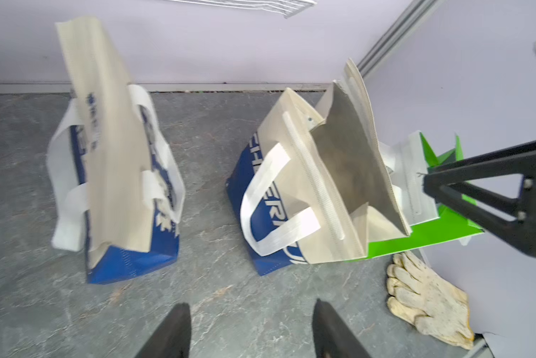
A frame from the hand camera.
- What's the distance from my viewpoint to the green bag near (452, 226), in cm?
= 30.1
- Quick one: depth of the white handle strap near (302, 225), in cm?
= 27.9
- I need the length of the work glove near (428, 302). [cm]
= 24.3
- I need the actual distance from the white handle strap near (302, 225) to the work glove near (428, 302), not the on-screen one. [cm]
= 48.4
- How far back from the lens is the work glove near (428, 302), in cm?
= 54.4
